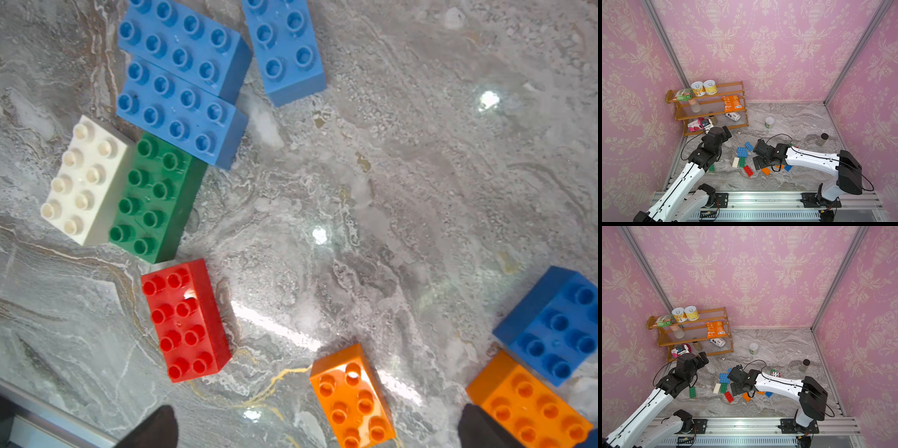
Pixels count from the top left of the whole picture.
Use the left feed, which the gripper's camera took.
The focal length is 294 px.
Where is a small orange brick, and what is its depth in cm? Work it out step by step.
Position in the image: (351, 397)
Edge pixels: (324, 412), (380, 388)
Apparent size = √((380 − 324)² + (412 − 388)²) = 61 px
Physical size ≈ 3.4 cm
Distance = focal length × physical size / apparent size = 294 × 3.4 / 61 = 16.4 cm
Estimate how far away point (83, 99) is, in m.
0.18
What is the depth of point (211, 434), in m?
0.20
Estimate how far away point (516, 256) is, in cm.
16.4
